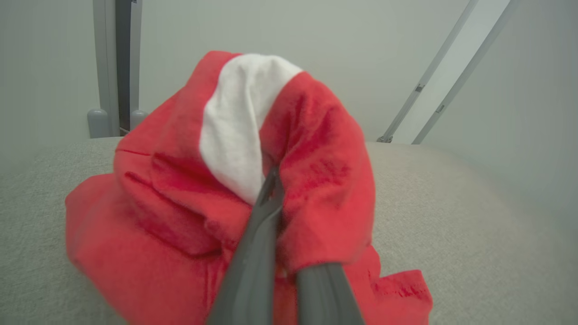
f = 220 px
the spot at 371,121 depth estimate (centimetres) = 100
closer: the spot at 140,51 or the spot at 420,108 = spot at 140,51
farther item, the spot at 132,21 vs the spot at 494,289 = spot at 132,21
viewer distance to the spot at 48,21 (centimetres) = 35
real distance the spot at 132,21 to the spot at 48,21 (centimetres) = 13
